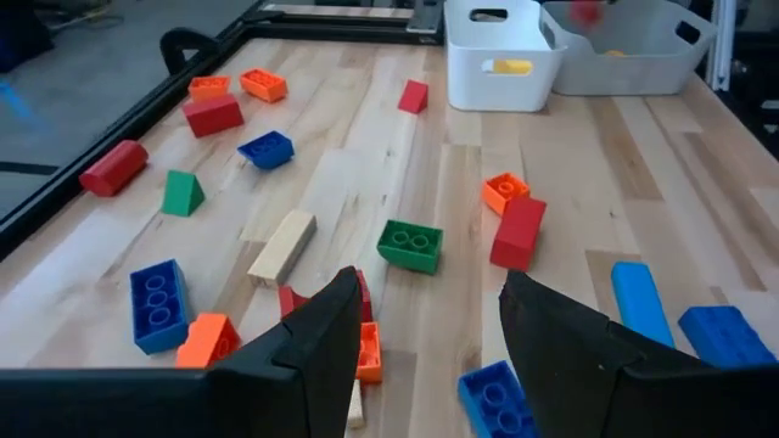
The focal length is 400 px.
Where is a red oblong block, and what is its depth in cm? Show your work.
Position in the image: (106, 177)
Edge pixels: (91, 190), (142, 146)
Apparent size = √((142 − 91)² + (190 − 146)²) = 67 px
Physical size ≈ 6.4 cm
Depth = focal length × physical size / apparent size = 400 × 6.4 / 67 = 38.2 cm
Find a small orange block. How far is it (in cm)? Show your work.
Position in the image: (506, 187)
Edge pixels: (486, 202), (519, 180)
Apparent size = √((519 − 486)² + (202 − 180)²) = 40 px
Physical size ≈ 3.7 cm
Depth = focal length × physical size / apparent size = 400 × 3.7 / 40 = 37.0 cm
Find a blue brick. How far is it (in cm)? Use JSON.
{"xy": [491, 393], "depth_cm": 23.2}
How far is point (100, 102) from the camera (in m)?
2.329
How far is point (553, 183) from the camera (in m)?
0.399
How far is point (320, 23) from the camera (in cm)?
70.9
